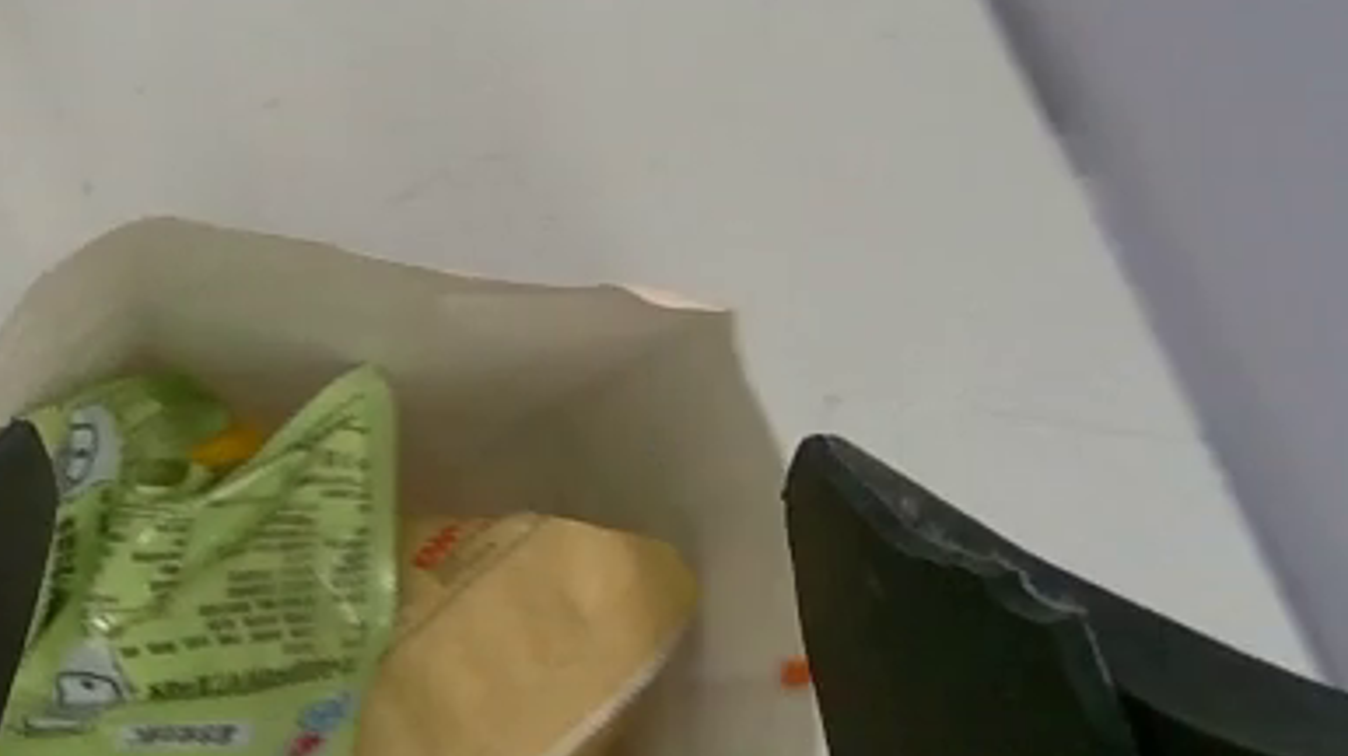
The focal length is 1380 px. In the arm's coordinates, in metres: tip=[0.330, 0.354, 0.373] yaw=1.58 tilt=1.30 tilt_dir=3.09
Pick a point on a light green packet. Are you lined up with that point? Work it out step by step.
Light green packet: pixel (211, 624)
Spot straight below the gripper: (282, 644)
Error right in the picture ≈ -0.014 m
Error up in the picture ≈ 0.003 m
Picture right, in the arm's axes = (cos(yaw), sin(yaw)) = (cos(1.58), sin(1.58)) = (-0.009, 1.000)
Picture up, in the arm's axes = (-sin(yaw), cos(yaw)) = (-1.000, -0.009)
Move = error right × picture right + error up × picture up = -0.014 × (-0.009, 1.000) + 0.003 × (-1.000, -0.009) = (-0.003, -0.014) m
Target = tip + move = (0.330, 0.354) + (-0.003, -0.014) = (0.327, 0.340) m
Distance to move = √((-0.003)² + (-0.014)²) = 0.014 m
Lined up (within 0.02 m)? 0.014 < 0.02, so yes
